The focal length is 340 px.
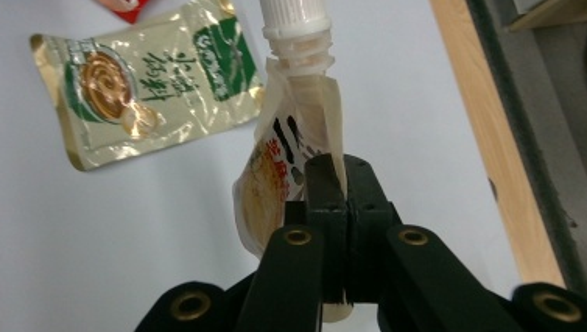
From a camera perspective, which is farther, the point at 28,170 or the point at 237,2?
the point at 237,2

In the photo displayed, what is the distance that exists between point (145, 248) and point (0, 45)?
0.207 metres

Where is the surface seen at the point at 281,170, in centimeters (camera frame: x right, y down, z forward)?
(-0.5, 0.2, 14.9)

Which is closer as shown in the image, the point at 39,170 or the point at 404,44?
the point at 39,170

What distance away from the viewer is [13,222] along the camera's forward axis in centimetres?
26.8

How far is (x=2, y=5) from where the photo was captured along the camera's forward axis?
0.960 ft

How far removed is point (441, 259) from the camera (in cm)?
6.3

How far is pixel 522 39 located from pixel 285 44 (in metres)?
1.656

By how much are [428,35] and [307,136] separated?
0.383 m

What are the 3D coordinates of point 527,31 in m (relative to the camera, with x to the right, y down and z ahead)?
(0.985, -0.565, 1.373)

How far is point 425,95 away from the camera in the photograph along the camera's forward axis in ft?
1.323

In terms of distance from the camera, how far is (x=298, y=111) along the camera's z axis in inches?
4.52

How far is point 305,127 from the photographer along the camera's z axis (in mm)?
115

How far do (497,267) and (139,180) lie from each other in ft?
1.301

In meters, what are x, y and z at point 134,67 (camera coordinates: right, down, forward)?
(-0.139, -0.086, 0.299)

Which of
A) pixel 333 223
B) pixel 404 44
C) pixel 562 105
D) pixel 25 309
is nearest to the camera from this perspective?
pixel 333 223

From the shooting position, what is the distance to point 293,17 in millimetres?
91

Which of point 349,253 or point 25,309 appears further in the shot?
point 25,309

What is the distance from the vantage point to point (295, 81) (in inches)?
4.14

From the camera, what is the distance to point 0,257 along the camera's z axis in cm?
26.2

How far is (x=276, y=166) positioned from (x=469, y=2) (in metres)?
1.517

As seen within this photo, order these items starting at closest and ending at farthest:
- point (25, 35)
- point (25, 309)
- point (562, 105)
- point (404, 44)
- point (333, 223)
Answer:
point (333, 223), point (25, 309), point (25, 35), point (404, 44), point (562, 105)

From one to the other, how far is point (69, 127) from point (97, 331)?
0.166 metres
